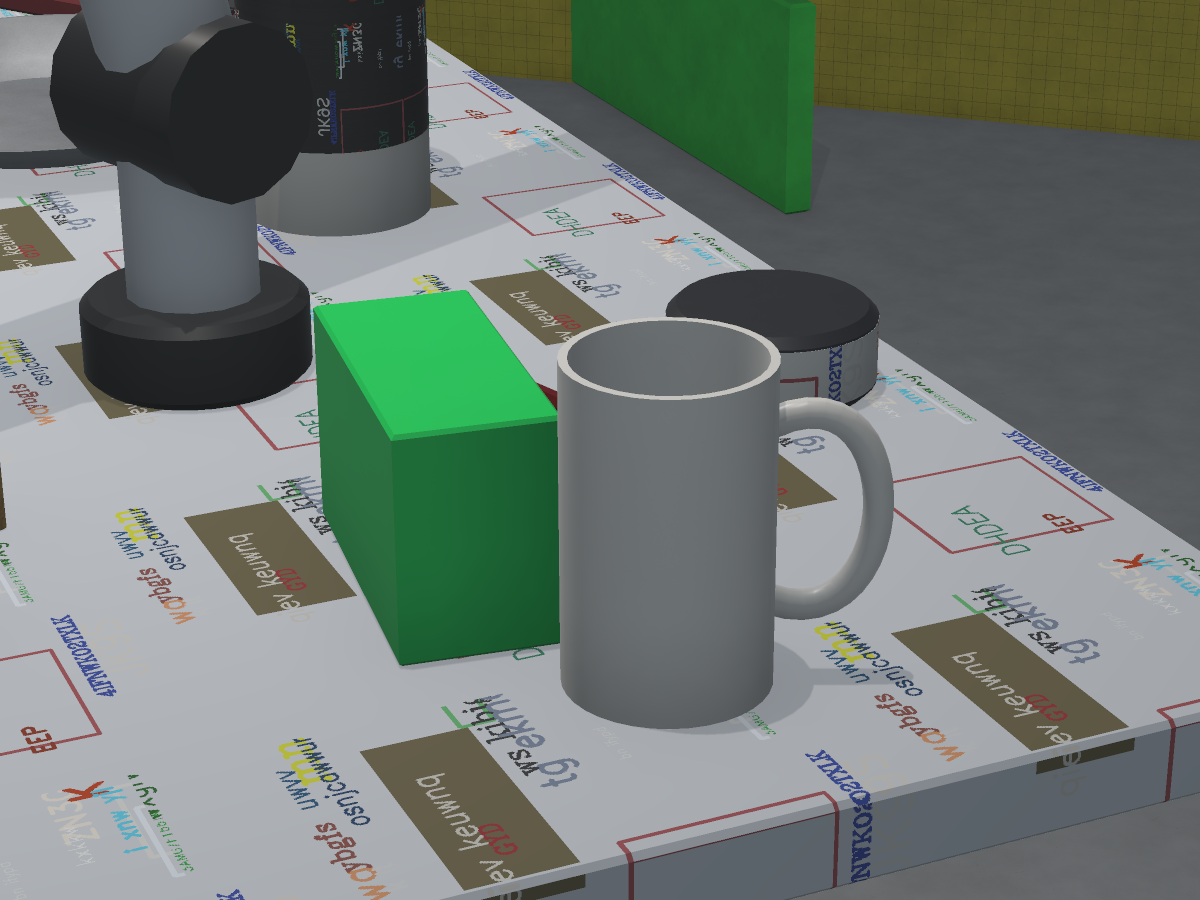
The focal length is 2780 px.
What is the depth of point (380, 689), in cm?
88.7
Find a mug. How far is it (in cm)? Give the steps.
Location: (686, 518)
Edge pixels: (724, 323), (728, 719)
Span in pixels = √((728 − 724)² + (719 − 323)²) = 396 px
Physical span ≈ 12.4 cm
Distance = focal length × physical span ÷ span in pixels = 2780 × 12.4 ÷ 396 = 87.1 cm
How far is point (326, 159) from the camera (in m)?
1.273
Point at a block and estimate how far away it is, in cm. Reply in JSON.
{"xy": [439, 475], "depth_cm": 87.7}
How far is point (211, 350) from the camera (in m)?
1.085
